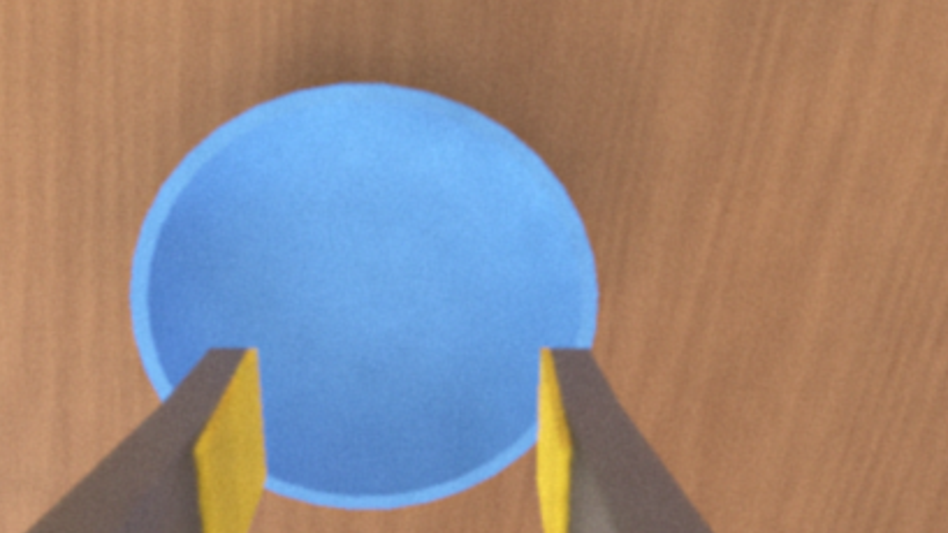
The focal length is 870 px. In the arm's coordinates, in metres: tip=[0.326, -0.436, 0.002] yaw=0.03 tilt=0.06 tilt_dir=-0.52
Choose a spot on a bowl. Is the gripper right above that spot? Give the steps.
Bowl: pixel (369, 288)
Spot straight below the gripper: (404, 293)
Offset right in the picture ≈ -0.008 m
Offset up in the picture ≈ 0.001 m
Picture right, in the arm's axes = (cos(yaw), sin(yaw)) = (cos(0.03), sin(0.03)) = (1.000, 0.030)
Picture up, in the arm's axes = (-sin(yaw), cos(yaw)) = (-0.030, 1.000)
Move = offset right * picture right + offset up * picture up = -0.008 * (1.000, 0.030) + 0.001 * (-0.030, 1.000) = (-0.008, 0.001) m
Goal = tip + move = (0.326, -0.436) + (-0.008, 0.001) = (0.318, -0.435) m
Distance to move = sqrt((-0.008)^2 + 0.001^2) = 0.008 m
Lined up (within 0.02 m)? 0.008 < 0.02, so yes
